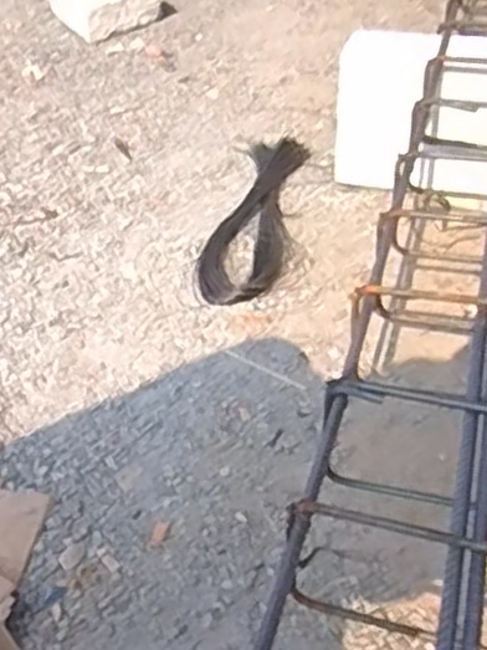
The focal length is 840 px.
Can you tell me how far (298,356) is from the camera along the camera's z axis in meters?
0.981

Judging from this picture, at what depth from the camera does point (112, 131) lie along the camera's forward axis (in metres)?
1.441

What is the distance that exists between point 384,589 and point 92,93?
1142 mm

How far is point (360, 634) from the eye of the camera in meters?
0.700

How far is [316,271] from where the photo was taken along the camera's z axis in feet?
3.656

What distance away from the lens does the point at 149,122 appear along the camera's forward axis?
57.98 inches

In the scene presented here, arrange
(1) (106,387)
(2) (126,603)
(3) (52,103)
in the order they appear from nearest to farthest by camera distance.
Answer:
1. (2) (126,603)
2. (1) (106,387)
3. (3) (52,103)

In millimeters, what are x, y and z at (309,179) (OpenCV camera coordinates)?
(101, -223, 1289)

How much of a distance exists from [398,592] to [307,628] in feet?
0.284

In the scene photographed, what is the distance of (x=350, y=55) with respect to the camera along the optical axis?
123.6 cm

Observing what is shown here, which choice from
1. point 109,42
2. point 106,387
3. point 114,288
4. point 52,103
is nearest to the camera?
point 106,387

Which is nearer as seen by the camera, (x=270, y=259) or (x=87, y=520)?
(x=87, y=520)

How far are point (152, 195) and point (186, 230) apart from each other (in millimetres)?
122

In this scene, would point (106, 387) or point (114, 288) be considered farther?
point (114, 288)

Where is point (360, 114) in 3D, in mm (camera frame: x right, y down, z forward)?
(173, -310, 1244)

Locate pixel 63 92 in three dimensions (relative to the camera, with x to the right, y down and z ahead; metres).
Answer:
(-0.341, -0.442, 1.571)

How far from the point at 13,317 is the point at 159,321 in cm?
19.1

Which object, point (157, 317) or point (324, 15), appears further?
point (324, 15)

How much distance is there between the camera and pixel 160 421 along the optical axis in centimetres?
90.2

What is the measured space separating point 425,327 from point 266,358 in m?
0.198

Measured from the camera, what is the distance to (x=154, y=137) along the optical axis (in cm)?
142.8

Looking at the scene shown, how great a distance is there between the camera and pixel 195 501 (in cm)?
81.6

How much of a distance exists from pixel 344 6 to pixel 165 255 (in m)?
0.991
